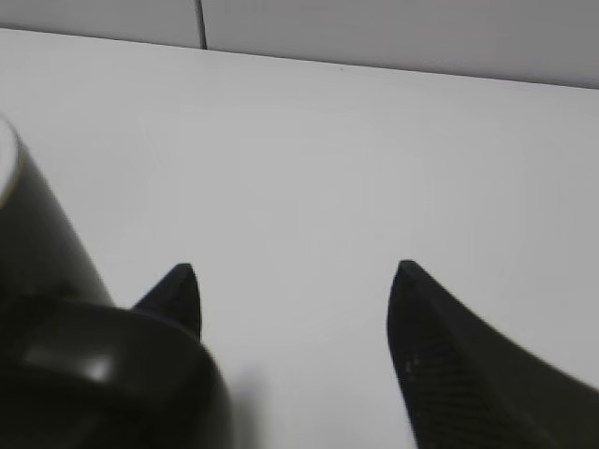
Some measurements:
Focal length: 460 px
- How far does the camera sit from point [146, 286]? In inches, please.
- I'd say 6.4 in.
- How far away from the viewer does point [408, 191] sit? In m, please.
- It's about 0.207 m away.
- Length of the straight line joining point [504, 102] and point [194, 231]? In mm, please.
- 200 mm
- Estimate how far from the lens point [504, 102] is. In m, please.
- Looks like 0.275 m.
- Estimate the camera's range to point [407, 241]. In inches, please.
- The camera is 7.2 in from point [407, 241].
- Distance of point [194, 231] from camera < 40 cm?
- yep
